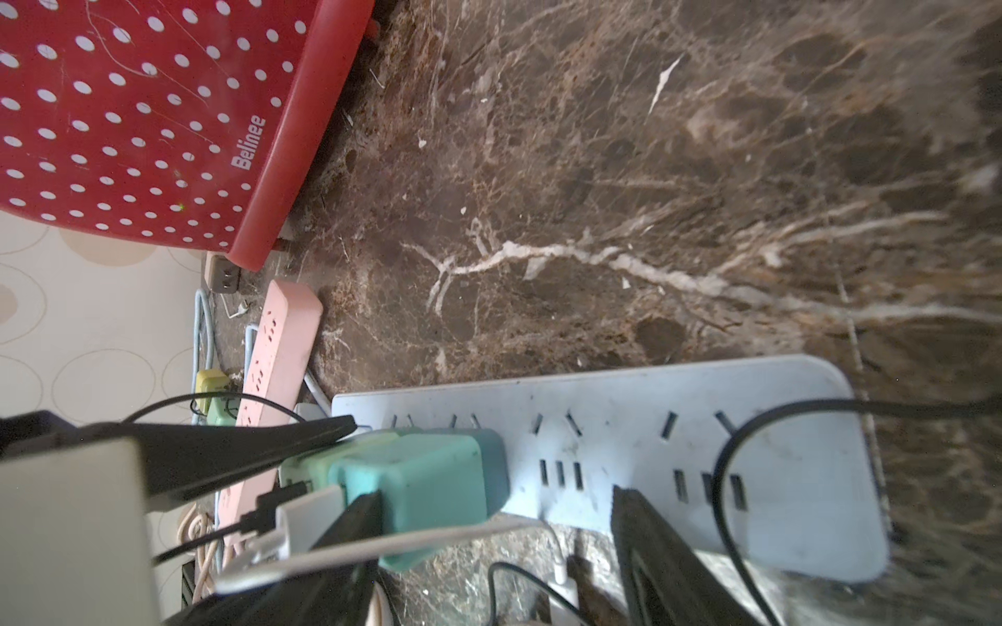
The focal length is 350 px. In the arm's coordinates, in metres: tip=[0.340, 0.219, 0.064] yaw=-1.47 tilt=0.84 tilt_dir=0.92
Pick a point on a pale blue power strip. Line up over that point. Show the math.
Pale blue power strip: pixel (624, 434)
Going straight down, the gripper lands at: (551, 480)
Gap right in the image ≈ 0.024 m
Gap up in the image ≈ 0.019 m
Image right, in the arm's axes = (cos(yaw), sin(yaw)) = (cos(-1.47), sin(-1.47)) = (0.101, -0.995)
Image up, in the arm's axes = (-sin(yaw), cos(yaw)) = (0.995, 0.101)
Move = gap right × image right + gap up × image up = 0.024 × (0.101, -0.995) + 0.019 × (0.995, 0.101) = (0.021, -0.022) m
New position = tip + move = (0.340, 0.219) + (0.021, -0.022) = (0.361, 0.197) m
Length of the move = √(0.021² + (-0.022)²) = 0.030 m
Lined up before moving (within 0.02 m)? 0.030 ≥ 0.02, so no
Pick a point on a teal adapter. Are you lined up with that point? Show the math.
Teal adapter: pixel (428, 488)
Going straight down, the gripper lands at: (551, 480)
Gap right in the image ≈ -0.021 m
Gap up in the image ≈ 0.002 m
Image right, in the arm's axes = (cos(yaw), sin(yaw)) = (cos(-1.47), sin(-1.47)) = (0.101, -0.995)
Image up, in the arm's axes = (-sin(yaw), cos(yaw)) = (0.995, 0.101)
Move = gap right × image right + gap up × image up = -0.021 × (0.101, -0.995) + 0.002 × (0.995, 0.101) = (0.000, 0.021) m
New position = tip + move = (0.340, 0.219) + (0.000, 0.021) = (0.340, 0.240) m
Length of the move = √(0.000² + 0.021²) = 0.021 m
Lined up (within 0.02 m)? 0.021 ≥ 0.02, so no
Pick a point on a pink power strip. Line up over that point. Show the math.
Pink power strip: pixel (282, 347)
Going straight down, the gripper lands at: (551, 480)
Gap right in the image ≈ -0.230 m
Gap up in the image ≈ 0.035 m
Image right, in the arm's axes = (cos(yaw), sin(yaw)) = (cos(-1.47), sin(-1.47)) = (0.101, -0.995)
Image up, in the arm's axes = (-sin(yaw), cos(yaw)) = (0.995, 0.101)
Move = gap right × image right + gap up × image up = -0.230 × (0.101, -0.995) + 0.035 × (0.995, 0.101) = (0.012, 0.232) m
New position = tip + move = (0.340, 0.219) + (0.012, 0.232) = (0.352, 0.451) m
Length of the move = √(0.012² + 0.232²) = 0.232 m
Lined up before moving (within 0.02 m)? 0.232 ≥ 0.02, so no
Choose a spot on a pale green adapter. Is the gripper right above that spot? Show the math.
Pale green adapter: pixel (303, 466)
Going straight down, the gripper lands at: (551, 480)
Gap right in the image ≈ -0.076 m
Gap up in the image ≈ 0.000 m
Image right, in the arm's axes = (cos(yaw), sin(yaw)) = (cos(-1.47), sin(-1.47)) = (0.101, -0.995)
Image up, in the arm's axes = (-sin(yaw), cos(yaw)) = (0.995, 0.101)
Move = gap right × image right + gap up × image up = -0.076 × (0.101, -0.995) + 0.000 × (0.995, 0.101) = (-0.008, 0.076) m
New position = tip + move = (0.340, 0.219) + (-0.008, 0.076) = (0.332, 0.295) m
Length of the move = √((-0.008)² + 0.076²) = 0.076 m
Lined up (within 0.02 m)? 0.076 ≥ 0.02, so no
